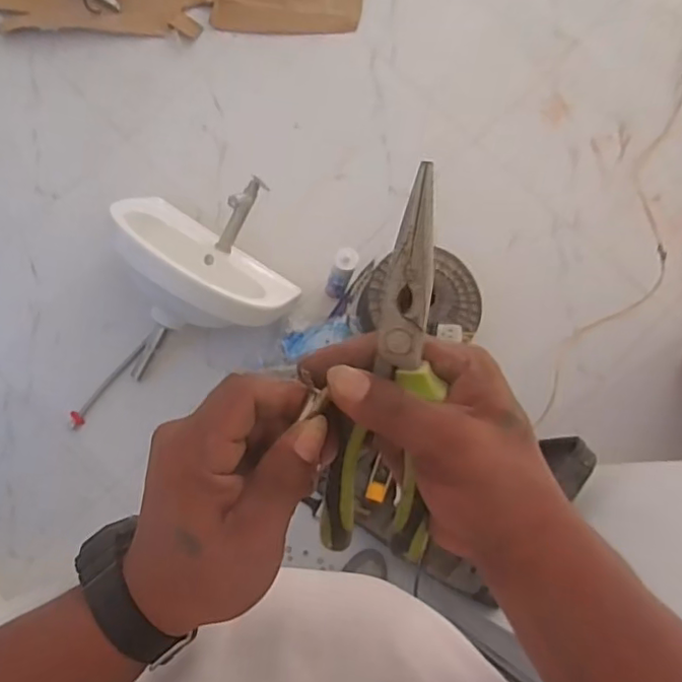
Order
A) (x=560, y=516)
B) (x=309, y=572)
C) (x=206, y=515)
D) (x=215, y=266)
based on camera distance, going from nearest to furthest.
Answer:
(x=206, y=515), (x=560, y=516), (x=309, y=572), (x=215, y=266)

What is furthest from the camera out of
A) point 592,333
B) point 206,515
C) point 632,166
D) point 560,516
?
point 632,166

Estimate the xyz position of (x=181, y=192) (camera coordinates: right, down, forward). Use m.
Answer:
(-0.414, -0.368, 1.516)

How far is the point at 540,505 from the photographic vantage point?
0.905 feet

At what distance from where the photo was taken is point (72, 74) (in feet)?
5.147

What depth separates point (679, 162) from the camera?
1778 millimetres

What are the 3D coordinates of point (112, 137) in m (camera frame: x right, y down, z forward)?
(-0.600, -0.519, 1.537)

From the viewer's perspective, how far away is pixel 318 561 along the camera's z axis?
134.7cm

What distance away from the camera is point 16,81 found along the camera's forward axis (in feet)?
5.044

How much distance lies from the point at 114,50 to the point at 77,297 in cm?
69.6

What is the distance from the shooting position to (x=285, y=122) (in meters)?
1.618

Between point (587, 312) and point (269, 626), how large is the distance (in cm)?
142.0

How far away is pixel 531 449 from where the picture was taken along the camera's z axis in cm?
27.8

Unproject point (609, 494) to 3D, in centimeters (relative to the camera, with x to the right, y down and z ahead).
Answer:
(48.1, 29.1, 118.8)

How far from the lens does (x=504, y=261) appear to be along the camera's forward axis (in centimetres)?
163.6

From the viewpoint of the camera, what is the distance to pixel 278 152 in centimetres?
159.2

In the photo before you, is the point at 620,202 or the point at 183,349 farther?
the point at 620,202

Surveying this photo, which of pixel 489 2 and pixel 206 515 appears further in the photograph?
pixel 489 2

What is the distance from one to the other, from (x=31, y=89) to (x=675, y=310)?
1739mm

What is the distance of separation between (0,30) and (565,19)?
1546 millimetres

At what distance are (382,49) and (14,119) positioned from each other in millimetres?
987

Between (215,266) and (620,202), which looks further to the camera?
(620,202)

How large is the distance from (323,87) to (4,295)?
98.2 cm
